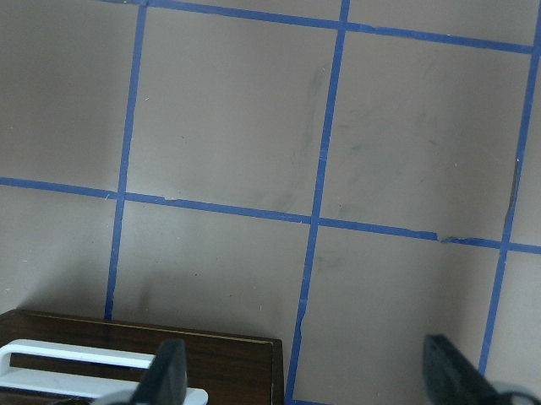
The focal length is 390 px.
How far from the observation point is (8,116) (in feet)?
1.586

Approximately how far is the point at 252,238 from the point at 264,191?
0.199ft

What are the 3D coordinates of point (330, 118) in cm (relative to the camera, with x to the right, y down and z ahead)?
(7.2, -10.4, 47.6)

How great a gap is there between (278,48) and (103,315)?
39.8cm

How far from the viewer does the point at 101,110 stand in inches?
18.92

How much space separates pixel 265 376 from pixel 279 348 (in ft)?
0.229

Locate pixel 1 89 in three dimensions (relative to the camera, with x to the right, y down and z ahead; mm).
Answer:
(-334, -142, 481)

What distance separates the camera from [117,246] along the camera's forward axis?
0.492 metres

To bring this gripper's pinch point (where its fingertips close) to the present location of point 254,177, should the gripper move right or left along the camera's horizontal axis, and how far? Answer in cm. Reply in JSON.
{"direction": "left", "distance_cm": 3.4}

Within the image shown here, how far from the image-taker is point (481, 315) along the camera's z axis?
1.600 ft

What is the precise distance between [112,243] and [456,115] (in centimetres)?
45.1

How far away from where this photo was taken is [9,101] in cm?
48.2

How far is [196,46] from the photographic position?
0.473m

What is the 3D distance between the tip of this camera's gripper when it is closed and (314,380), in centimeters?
37.8

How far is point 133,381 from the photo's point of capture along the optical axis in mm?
353

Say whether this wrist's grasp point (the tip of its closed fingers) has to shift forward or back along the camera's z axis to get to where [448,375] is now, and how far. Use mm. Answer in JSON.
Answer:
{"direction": "back", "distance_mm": 38}

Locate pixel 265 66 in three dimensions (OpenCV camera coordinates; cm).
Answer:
(-0.7, -16.6, 47.3)

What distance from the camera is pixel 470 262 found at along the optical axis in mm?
484

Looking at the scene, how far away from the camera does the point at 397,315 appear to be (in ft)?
1.607

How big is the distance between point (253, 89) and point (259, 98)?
1.3 cm

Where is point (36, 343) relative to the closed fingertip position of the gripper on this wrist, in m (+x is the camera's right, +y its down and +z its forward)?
(-0.217, 0.064, 0.180)

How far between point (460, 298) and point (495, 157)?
17.8cm
